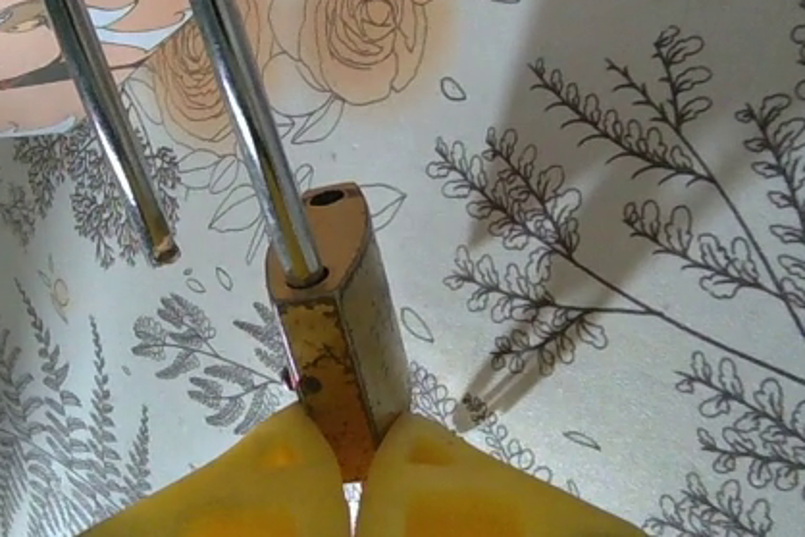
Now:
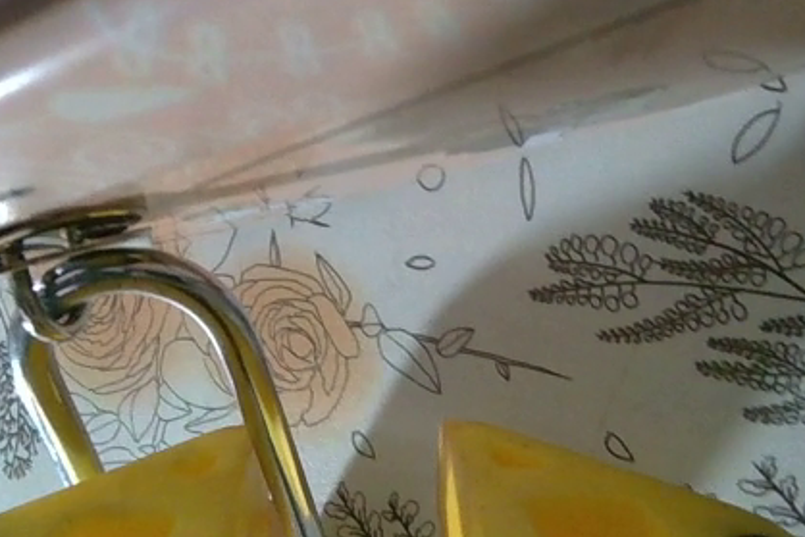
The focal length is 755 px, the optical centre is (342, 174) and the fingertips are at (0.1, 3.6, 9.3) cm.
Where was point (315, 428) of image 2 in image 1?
[405, 91]
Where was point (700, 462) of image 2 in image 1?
out of view
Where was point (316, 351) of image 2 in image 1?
[394, 11]
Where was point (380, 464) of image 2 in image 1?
[472, 104]
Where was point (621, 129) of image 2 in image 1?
out of view
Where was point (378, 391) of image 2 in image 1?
[457, 26]
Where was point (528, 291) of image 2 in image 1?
out of view
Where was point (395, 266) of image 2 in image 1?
out of view
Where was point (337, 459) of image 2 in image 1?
[431, 115]
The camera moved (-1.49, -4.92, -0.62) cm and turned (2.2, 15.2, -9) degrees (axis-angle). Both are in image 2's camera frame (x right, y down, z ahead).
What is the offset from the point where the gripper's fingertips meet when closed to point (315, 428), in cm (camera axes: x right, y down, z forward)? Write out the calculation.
Same point in image 1: (405, 91)
Lens distortion: small
Without the rotation = (405, 91) rotated by (-2.2, -15.2, 9) degrees = (214, 115)
Disparity in y = 115 - 428 = -313 px
Pixels from centre = 115 - 174 = -59 px
Depth = (focal length * move down - pixels from centre * move ahead) / disparity = (755 * (-4.92) - (-59) * (-0.62)) / (-313) = (-3714.6 - 36.58) / (-313) = -3751.18 / (-313) = 12.0 cm
Right of the camera = (x - centre x) * depth / focal length = (315 - 342) * 12.0 / 755 = -0.4 cm
Down from the camera = (y - centre y) * depth / focal length = (428 - 174) * 12.0 / 755 = 4.0 cm
From the fingertips = (right, down, depth) - fingertips = (-0.4, 4.0, 12.0) - (0.1, 3.6, 9.3) = (-0.5, 0.4, 2.7) cm
Would closing now pinch that exact spot? no
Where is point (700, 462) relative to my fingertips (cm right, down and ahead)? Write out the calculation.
Same point in image 1: out of view, so can't triangulate
Depth: about 9.3 cm
Right of the camera = (x - centre x) * depth / focal length = (700 - 342) * 9.3 / 755 = 4.4 cm
Down from the camera = (y - centre y) * depth / focal length = (462 - 174) * 9.3 / 755 = 3.5 cm
From the fingertips = (right, down, depth) - fingertips = (4.4, 3.5, 9.3) - (0.1, 3.6, 9.3) = (4.3, -0.1, 0.0) cm
Would closing now pinch that exact spot? maybe
